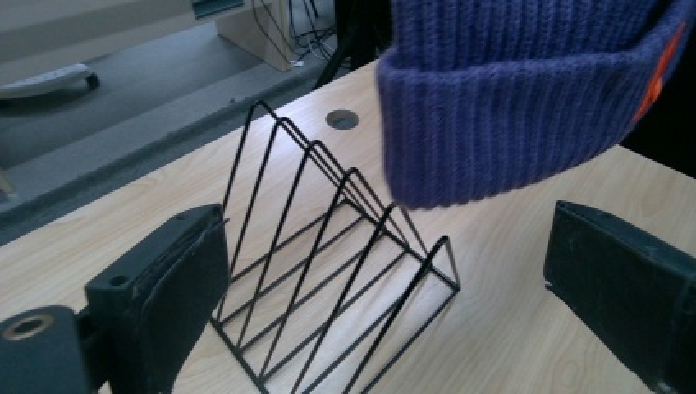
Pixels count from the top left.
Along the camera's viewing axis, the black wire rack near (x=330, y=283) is 34.5 cm out.
